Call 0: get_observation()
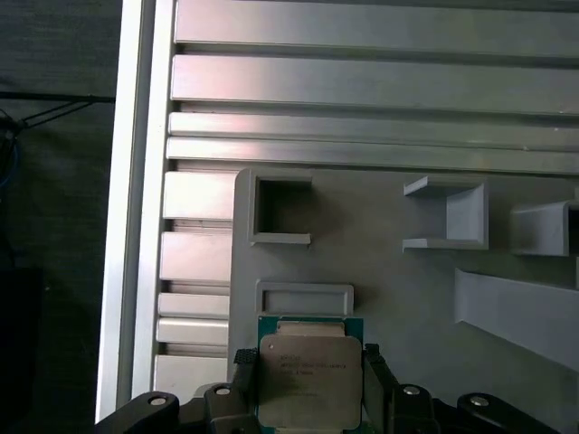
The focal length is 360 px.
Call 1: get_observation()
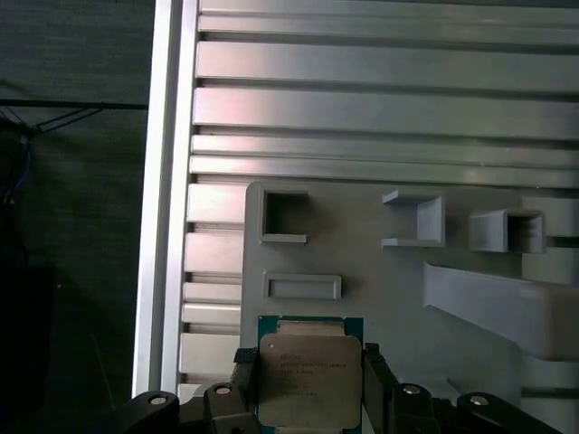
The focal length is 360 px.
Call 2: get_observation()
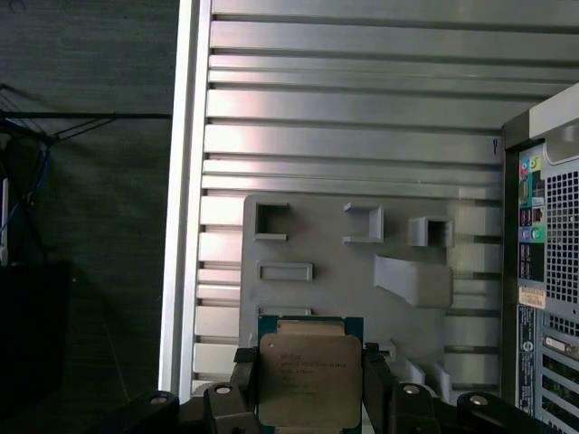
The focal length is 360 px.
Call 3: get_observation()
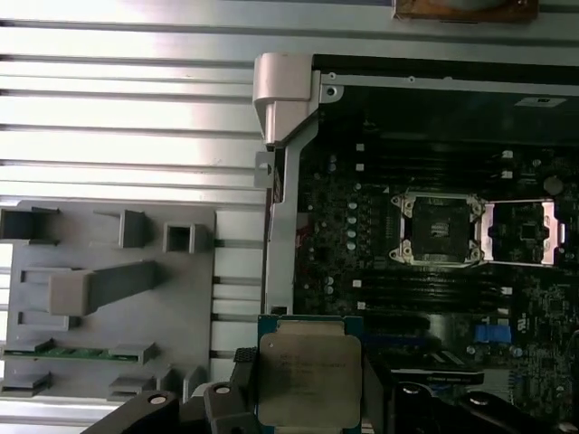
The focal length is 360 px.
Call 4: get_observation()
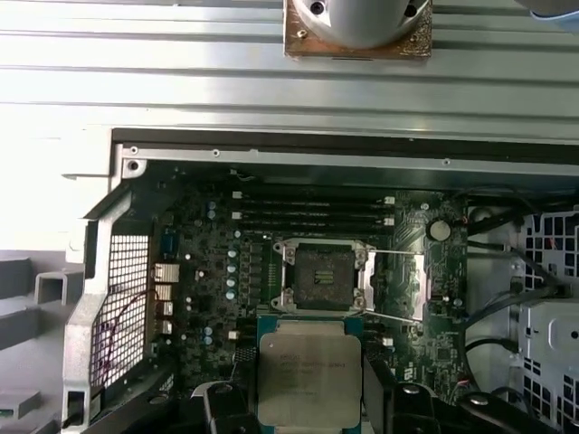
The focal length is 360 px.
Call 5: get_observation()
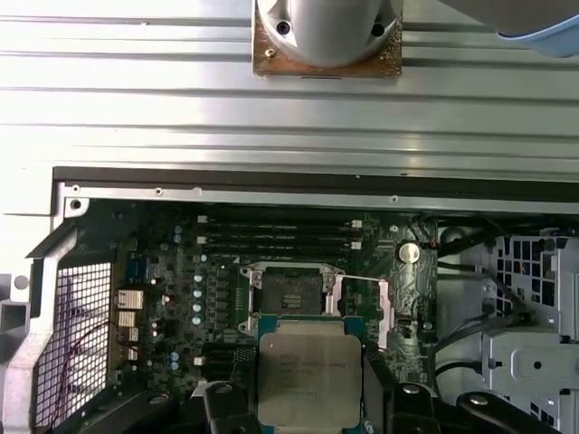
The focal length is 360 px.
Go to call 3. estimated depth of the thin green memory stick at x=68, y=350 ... 367 mm
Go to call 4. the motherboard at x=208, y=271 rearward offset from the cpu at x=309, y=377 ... 210 mm
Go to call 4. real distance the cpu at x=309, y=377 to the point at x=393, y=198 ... 231 mm
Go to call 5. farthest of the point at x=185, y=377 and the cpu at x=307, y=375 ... the point at x=185, y=377
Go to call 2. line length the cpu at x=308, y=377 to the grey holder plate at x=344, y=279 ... 239 mm
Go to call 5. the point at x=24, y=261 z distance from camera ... 224 mm
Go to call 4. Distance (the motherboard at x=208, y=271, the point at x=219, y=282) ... 15 mm
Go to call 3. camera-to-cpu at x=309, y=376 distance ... 148 mm
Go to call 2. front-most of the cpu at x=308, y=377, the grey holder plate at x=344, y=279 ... the cpu
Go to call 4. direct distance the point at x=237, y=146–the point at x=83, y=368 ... 159 mm
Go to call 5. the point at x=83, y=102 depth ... 388 mm
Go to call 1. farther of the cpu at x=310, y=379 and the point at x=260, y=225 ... the point at x=260, y=225
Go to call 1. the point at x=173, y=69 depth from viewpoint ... 297 mm
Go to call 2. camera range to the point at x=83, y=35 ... 1302 mm
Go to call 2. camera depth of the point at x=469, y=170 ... 394 mm
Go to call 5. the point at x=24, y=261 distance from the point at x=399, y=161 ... 337 mm
